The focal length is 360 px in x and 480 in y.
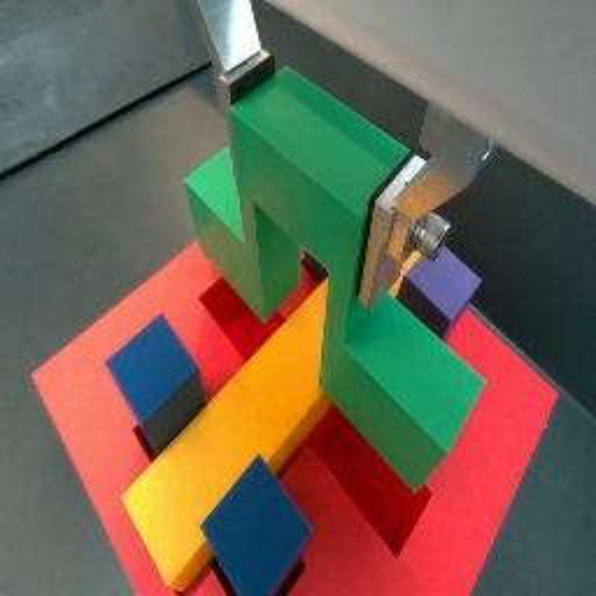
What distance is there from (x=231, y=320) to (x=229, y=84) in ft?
0.587

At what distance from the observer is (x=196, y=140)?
1.301 feet

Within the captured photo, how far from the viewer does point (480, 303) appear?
31.5 cm

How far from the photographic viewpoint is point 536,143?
0.198ft

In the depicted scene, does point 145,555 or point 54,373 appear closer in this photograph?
point 145,555

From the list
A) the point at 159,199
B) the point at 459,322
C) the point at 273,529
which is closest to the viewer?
the point at 273,529

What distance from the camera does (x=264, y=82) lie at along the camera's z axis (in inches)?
5.34

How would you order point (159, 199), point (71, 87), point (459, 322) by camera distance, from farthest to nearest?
1. point (71, 87)
2. point (159, 199)
3. point (459, 322)

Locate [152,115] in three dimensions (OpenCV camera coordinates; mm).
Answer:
(-159, -157, 413)

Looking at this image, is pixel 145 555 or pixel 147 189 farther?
pixel 147 189

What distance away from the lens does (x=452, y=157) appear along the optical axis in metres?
0.085

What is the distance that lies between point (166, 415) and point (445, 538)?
0.147 meters

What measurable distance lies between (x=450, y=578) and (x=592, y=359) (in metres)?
0.184

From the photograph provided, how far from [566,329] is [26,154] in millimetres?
500

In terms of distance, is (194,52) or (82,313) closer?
(82,313)

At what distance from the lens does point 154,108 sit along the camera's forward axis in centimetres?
41.8

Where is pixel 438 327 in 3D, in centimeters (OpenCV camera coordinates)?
(7.7, 1.2, 19.0)

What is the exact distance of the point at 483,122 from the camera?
0.215 feet

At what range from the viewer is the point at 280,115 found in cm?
12.7

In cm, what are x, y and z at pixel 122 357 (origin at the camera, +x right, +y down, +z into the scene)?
(-7.5, 2.0, 16.0)

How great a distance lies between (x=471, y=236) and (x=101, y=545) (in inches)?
12.53

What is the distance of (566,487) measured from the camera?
25.5cm

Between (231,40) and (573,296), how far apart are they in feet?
0.892
